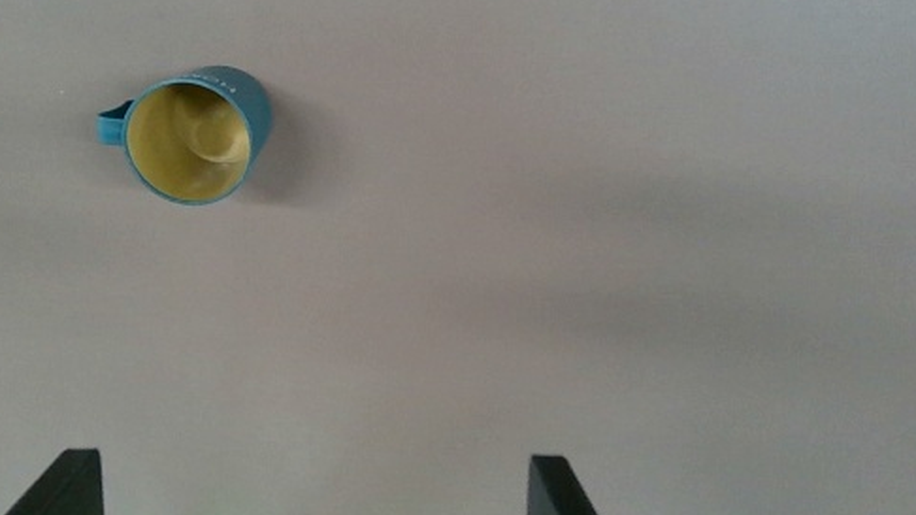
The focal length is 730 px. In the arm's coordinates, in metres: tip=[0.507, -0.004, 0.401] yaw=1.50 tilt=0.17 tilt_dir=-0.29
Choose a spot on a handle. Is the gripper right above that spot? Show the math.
Handle: pixel (112, 117)
Where the gripper would land: (369, 135)
Offset right in the picture ≈ -0.166 m
Offset up in the picture ≈ 0.028 m
Picture right, in the arm's axes = (cos(yaw), sin(yaw)) = (cos(1.50), sin(1.50)) = (0.071, 0.997)
Picture up, in the arm's axes = (-sin(yaw), cos(yaw)) = (-0.997, 0.071)
Move = offset right · picture right + offset up · picture up = -0.166 · (0.071, 0.997) + 0.028 · (-0.997, 0.071) = (-0.040, -0.164) m
Target = tip + move = (0.507, -0.004) + (-0.040, -0.164) = (0.467, -0.168) m
Distance to move = √((-0.040)² + (-0.164)²) = 0.169 m
Lined up (within 0.02 m)? 0.169 ≥ 0.02, so no
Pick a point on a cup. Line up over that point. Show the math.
Cup: pixel (191, 134)
Where the gripper would land: (369, 135)
Offset right in the picture ≈ -0.136 m
Offset up in the picture ≈ 0.002 m
Picture right, in the arm's axes = (cos(yaw), sin(yaw)) = (cos(1.50), sin(1.50)) = (0.071, 0.997)
Picture up, in the arm's axes = (-sin(yaw), cos(yaw)) = (-0.997, 0.071)
Move = offset right · picture right + offset up · picture up = -0.136 · (0.071, 0.997) + 0.002 · (-0.997, 0.071) = (-0.012, -0.135) m
Target = tip + move = (0.507, -0.004) + (-0.012, -0.135) = (0.495, -0.139) m
Distance to move = √((-0.012)² + (-0.135)²) = 0.136 m
Already lined up (within 0.02 m)? 0.136 ≥ 0.02, so no
